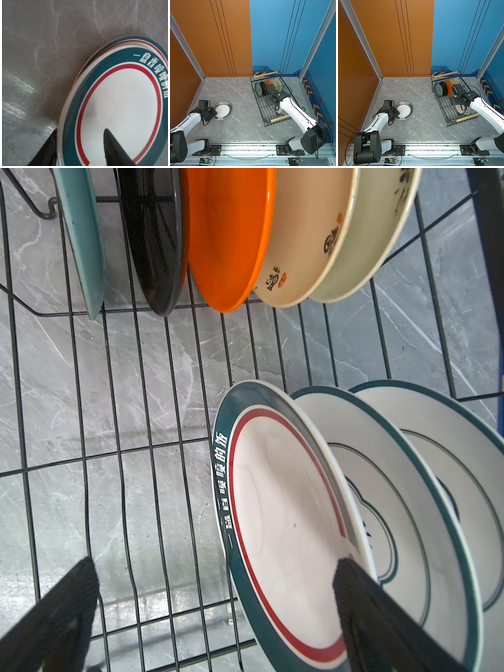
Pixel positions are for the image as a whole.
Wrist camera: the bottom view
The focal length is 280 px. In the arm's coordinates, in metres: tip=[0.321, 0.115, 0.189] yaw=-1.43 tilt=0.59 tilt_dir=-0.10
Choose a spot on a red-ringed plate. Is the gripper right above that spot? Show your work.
Red-ringed plate: pixel (280, 517)
Going straight down, the gripper lands at: (188, 489)
Error right in the picture ≈ 0.060 m
Error up in the picture ≈ -0.007 m
Picture right, in the arm's axes = (cos(yaw), sin(yaw)) = (cos(-1.43), sin(-1.43)) = (0.140, -0.990)
Picture up, in the arm's axes = (-sin(yaw), cos(yaw)) = (0.990, 0.140)
Move = error right × picture right + error up × picture up = 0.060 × (0.140, -0.990) + (-0.007) × (0.990, 0.140) = (0.001, -0.060) m
New position = tip + move = (0.321, 0.115) + (0.001, -0.060) = (0.322, 0.055) m
Distance to move = √(0.001² + (-0.060)²) = 0.060 m
Lined up (within 0.02 m)? 0.060 ≥ 0.02, so no
